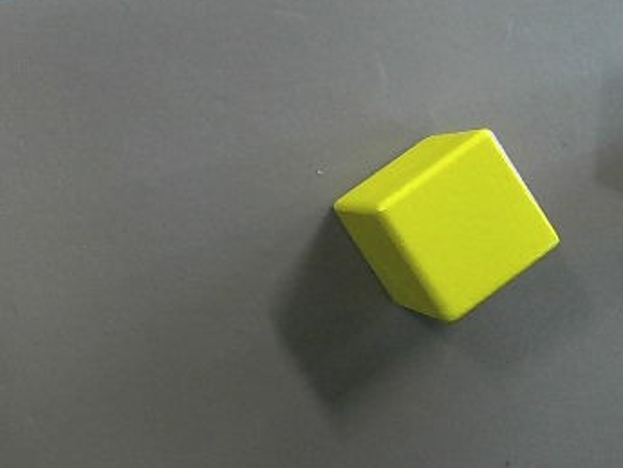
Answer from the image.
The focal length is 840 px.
5 cm: is the yellow block wider than that? Reply YES or NO. YES
Please report the distance between the lens and the yellow block. I need it in centimetres. A rough figure will do. It's about 28 cm away.
